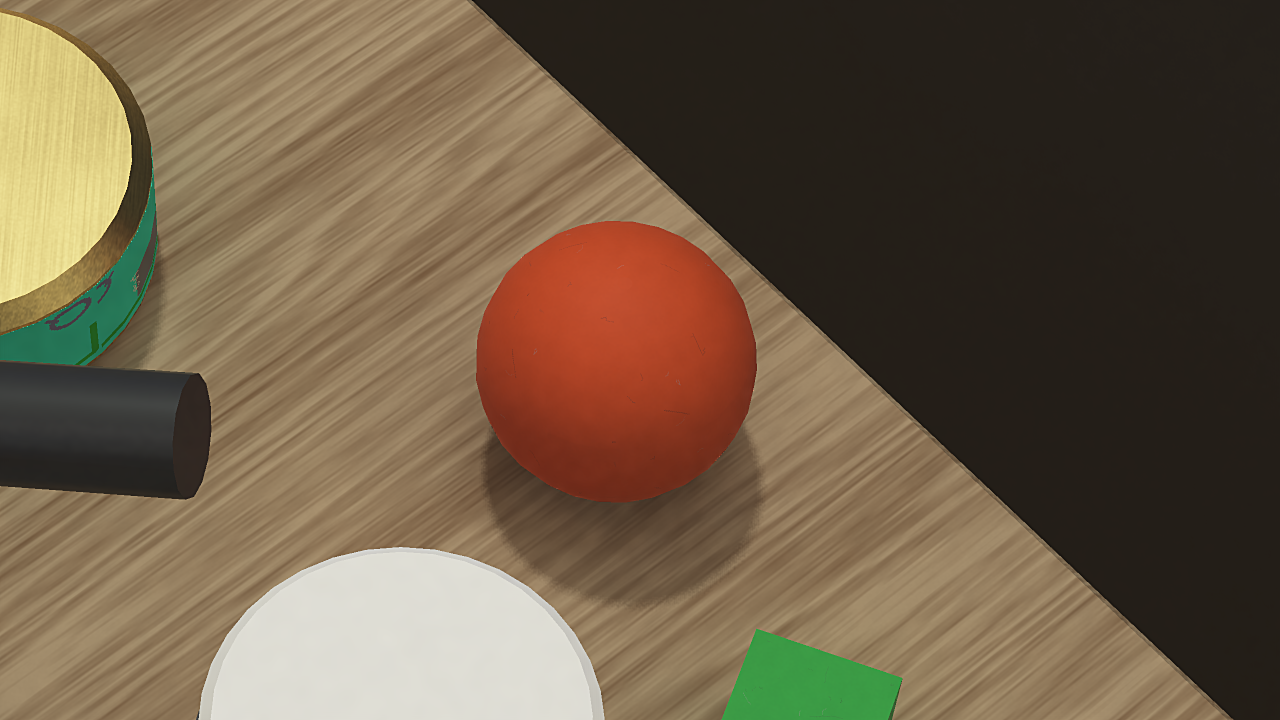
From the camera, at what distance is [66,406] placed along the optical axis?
662 millimetres

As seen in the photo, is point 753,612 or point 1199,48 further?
point 1199,48

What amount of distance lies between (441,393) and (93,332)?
7.3 cm

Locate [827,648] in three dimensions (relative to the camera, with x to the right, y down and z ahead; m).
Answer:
(0.038, 0.058, 0.786)

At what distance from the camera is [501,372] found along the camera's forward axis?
0.769 m

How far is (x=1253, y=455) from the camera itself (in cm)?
96.9

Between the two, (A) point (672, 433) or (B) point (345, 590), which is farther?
(A) point (672, 433)

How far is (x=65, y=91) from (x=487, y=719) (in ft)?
0.824

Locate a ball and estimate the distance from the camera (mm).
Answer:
[616,361], 757 mm

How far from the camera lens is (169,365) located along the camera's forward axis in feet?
2.663

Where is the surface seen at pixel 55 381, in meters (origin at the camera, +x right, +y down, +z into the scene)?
(-0.100, 0.004, 0.665)

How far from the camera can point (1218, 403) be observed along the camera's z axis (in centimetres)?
96.8

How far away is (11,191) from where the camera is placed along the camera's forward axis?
790 mm

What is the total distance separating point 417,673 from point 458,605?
1.4 centimetres

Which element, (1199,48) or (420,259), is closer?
(420,259)

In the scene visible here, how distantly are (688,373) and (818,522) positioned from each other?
0.189ft

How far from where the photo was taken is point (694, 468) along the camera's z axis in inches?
30.52

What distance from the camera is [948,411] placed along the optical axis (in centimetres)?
108.0
